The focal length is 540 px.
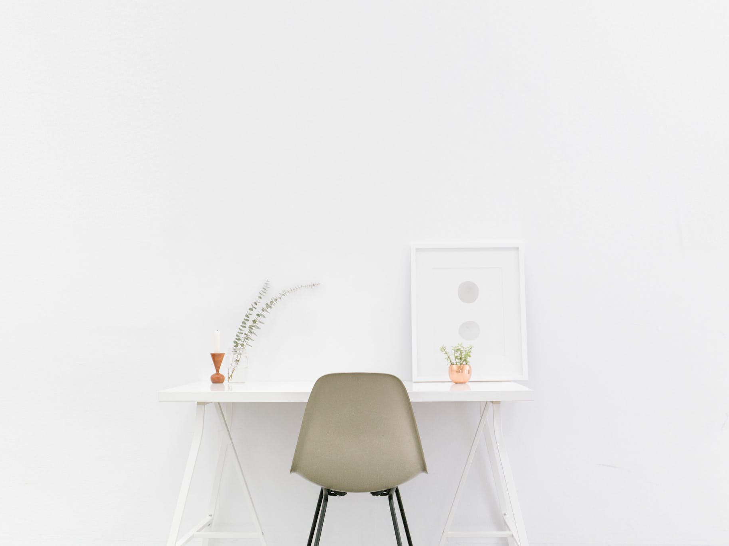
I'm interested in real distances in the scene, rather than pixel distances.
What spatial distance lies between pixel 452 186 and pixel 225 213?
1.02m

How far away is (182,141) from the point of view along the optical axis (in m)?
2.46

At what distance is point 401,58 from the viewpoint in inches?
96.5

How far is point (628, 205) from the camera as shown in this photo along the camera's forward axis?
240 cm

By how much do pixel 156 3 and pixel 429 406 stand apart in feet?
7.27

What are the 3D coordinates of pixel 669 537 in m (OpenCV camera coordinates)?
(1.27, 1.10, 2.29)

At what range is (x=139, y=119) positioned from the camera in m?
2.47

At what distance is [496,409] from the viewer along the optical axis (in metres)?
2.10

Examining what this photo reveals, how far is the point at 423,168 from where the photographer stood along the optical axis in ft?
7.93

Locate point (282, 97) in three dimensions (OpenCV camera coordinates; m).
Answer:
(-0.37, -0.79, 2.45)

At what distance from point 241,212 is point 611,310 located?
1668mm

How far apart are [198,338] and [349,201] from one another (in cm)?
90

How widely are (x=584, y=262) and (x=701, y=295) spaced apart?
52cm

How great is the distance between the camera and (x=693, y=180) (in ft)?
7.87

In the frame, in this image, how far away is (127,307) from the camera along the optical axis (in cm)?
241

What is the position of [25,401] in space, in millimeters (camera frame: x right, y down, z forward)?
(-1526, 579, 2407)

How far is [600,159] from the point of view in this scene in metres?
2.41

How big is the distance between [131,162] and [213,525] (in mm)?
1653

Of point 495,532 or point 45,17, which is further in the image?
point 45,17
